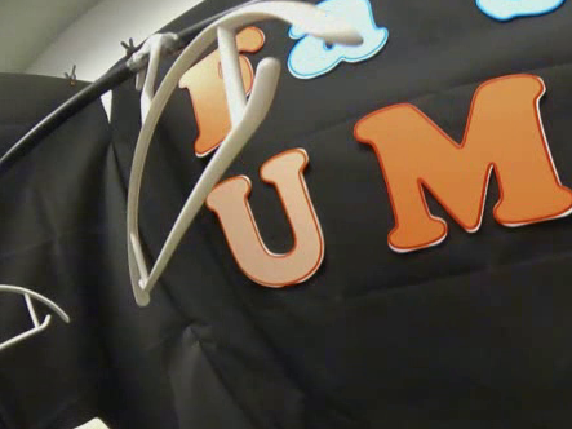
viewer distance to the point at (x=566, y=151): 59.6 centimetres
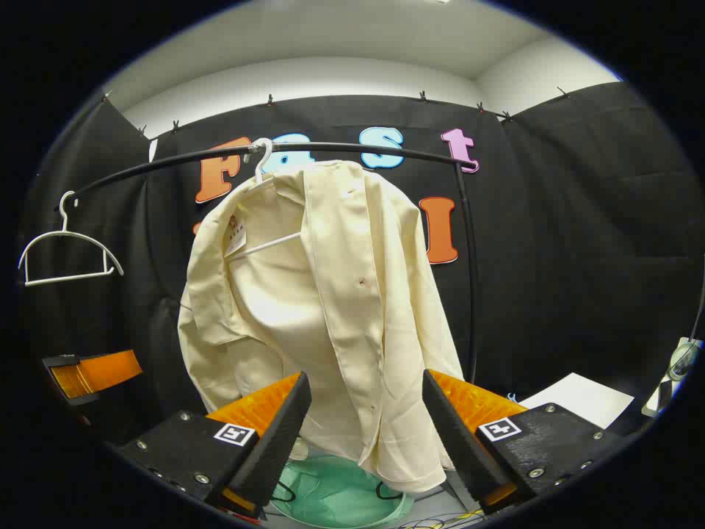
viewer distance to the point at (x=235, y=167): 84.6 centimetres
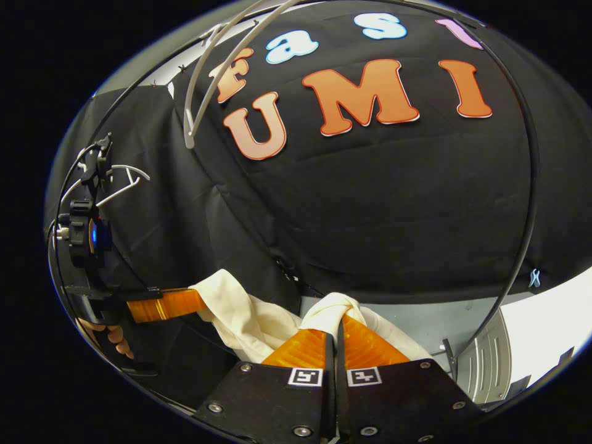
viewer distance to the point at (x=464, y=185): 52.4 centimetres
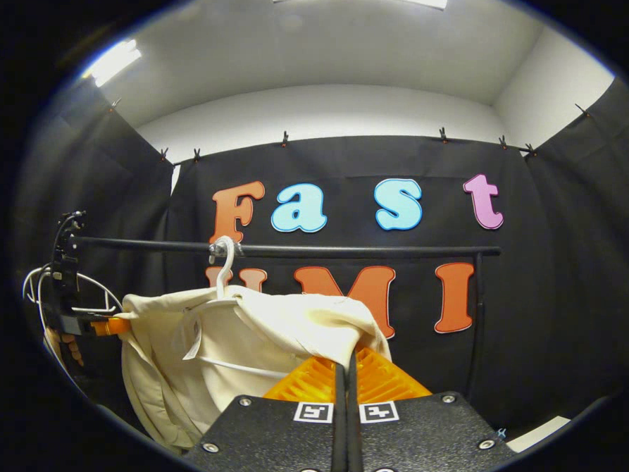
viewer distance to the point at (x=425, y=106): 144.1 centimetres
